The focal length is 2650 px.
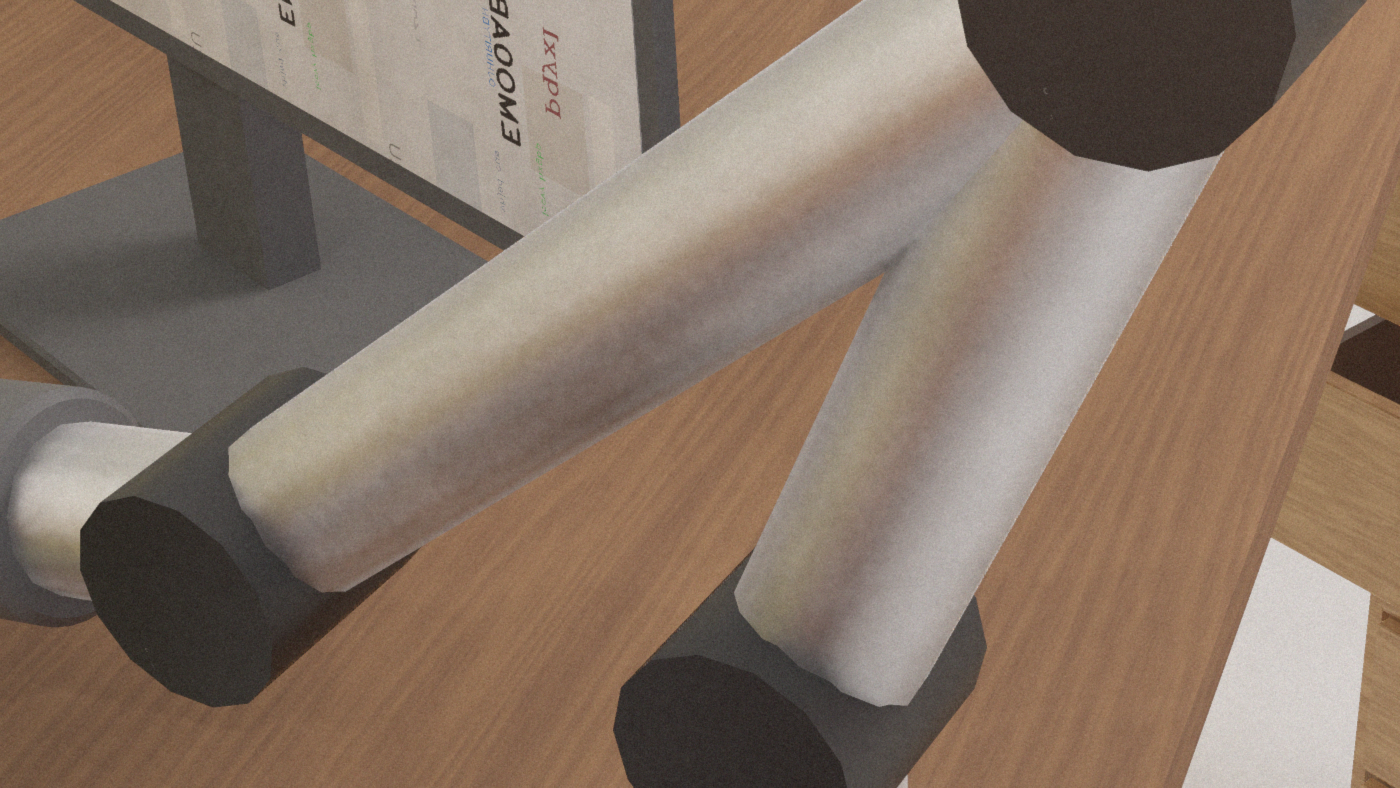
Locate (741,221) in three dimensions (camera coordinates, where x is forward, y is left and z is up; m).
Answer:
(0.532, -0.008, 0.035)

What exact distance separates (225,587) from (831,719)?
0.164 m

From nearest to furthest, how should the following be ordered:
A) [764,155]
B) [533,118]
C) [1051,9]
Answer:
[1051,9] < [764,155] < [533,118]

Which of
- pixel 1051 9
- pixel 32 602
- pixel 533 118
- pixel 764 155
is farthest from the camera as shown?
pixel 533 118

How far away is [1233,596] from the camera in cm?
88.2

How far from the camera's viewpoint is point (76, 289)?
107.3 centimetres

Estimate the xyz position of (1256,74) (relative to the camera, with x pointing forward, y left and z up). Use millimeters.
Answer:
(447, -94, 54)

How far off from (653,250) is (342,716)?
13.45 inches

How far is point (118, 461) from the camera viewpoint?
69.9 centimetres

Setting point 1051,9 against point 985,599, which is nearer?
point 1051,9

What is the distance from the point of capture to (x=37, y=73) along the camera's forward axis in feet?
4.197

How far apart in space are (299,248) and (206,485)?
1.369ft

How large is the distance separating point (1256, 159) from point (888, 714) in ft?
1.976

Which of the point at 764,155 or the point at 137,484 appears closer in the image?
the point at 764,155

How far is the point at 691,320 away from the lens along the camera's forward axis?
55.3 cm

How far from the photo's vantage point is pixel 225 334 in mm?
1036

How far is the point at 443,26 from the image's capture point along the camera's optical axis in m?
0.858

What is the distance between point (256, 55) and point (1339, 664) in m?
1.432

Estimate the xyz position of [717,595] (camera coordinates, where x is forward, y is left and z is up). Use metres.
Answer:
(0.615, -0.004, -0.047)

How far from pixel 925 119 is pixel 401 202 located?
671mm

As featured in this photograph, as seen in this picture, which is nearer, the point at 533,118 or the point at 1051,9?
the point at 1051,9

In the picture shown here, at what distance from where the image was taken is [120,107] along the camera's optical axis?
1242mm

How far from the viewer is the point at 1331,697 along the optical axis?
2.142m
